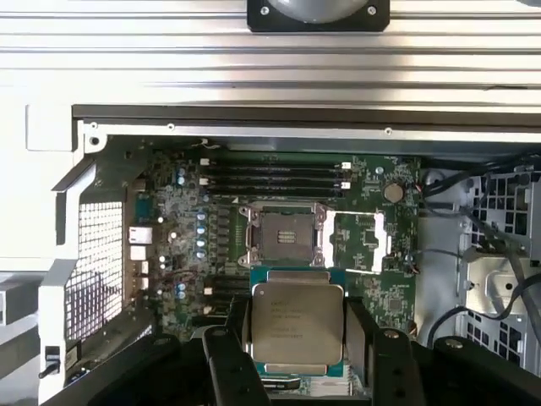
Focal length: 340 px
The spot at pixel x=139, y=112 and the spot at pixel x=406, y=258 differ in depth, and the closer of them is the spot at pixel x=139, y=112.
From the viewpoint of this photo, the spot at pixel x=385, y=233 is 330 millimeters away.
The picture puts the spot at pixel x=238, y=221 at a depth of 364 millimeters.
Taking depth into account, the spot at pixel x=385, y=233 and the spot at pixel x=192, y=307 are 220 millimeters apart.
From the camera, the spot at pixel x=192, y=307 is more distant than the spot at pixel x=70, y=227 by 136 millimeters.
